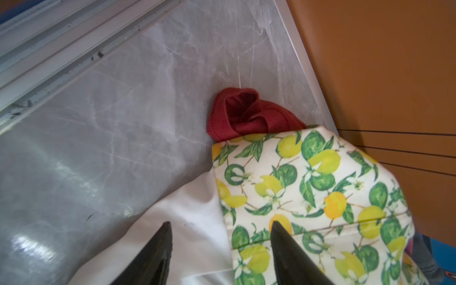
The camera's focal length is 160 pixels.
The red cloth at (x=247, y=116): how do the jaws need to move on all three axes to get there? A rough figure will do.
It needs 3 cm to the right, 4 cm up and 9 cm forward.

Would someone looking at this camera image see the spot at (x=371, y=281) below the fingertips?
Yes.

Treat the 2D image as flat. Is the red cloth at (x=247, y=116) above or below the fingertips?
In the 2D image, the red cloth at (x=247, y=116) is above the fingertips.

